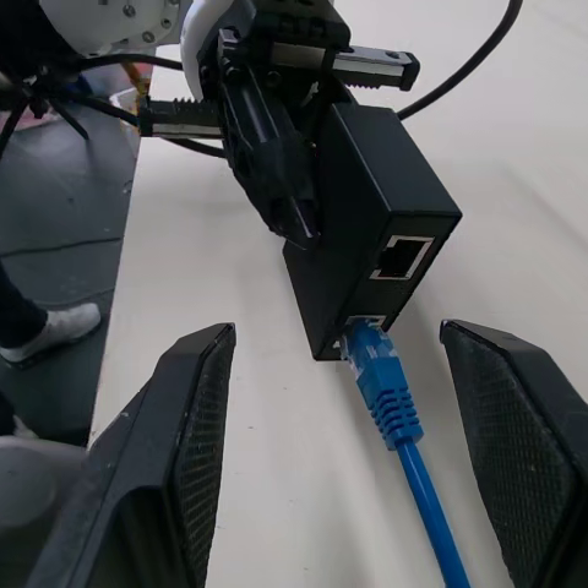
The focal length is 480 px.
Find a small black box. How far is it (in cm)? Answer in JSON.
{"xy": [390, 214], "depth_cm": 11.6}
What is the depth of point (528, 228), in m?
0.256
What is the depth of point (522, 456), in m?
0.069
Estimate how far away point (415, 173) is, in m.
0.128
